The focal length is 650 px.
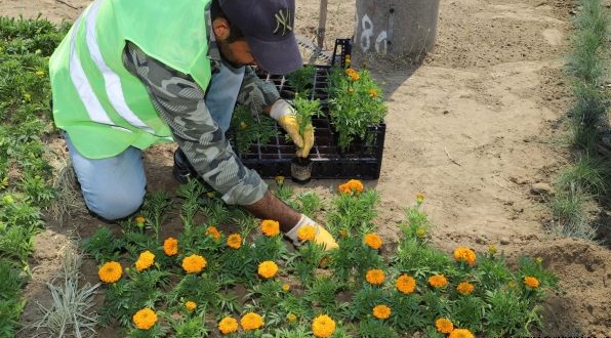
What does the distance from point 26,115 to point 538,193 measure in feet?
11.5

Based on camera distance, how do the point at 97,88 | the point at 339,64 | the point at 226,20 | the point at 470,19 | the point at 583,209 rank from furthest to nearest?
the point at 470,19, the point at 339,64, the point at 583,209, the point at 97,88, the point at 226,20

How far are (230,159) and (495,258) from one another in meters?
1.53

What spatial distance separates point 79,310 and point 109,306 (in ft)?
0.49

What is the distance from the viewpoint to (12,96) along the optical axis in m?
4.75

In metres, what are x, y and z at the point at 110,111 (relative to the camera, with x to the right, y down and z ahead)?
(-1.03, -0.31, 3.42)

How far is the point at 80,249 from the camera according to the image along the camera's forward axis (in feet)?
11.5

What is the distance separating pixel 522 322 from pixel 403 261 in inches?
25.5

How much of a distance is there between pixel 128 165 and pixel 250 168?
797mm

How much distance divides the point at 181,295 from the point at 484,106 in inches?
124

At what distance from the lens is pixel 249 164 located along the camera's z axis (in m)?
4.08

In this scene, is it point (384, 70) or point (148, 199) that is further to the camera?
point (384, 70)

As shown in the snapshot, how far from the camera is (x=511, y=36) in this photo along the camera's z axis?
647 centimetres

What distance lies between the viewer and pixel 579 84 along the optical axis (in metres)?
5.44

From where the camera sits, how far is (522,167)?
4.51 metres

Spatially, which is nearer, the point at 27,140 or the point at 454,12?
the point at 27,140

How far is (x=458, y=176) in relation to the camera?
437 centimetres

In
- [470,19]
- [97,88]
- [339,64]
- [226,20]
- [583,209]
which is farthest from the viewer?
[470,19]

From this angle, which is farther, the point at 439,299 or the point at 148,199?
the point at 148,199

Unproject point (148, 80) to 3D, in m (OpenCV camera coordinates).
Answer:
(-0.73, -0.41, 2.98)

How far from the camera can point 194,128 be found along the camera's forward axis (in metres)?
3.05

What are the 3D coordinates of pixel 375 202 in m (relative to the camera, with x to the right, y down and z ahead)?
(0.43, 0.20, 3.98)

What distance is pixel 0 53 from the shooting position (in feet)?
16.7
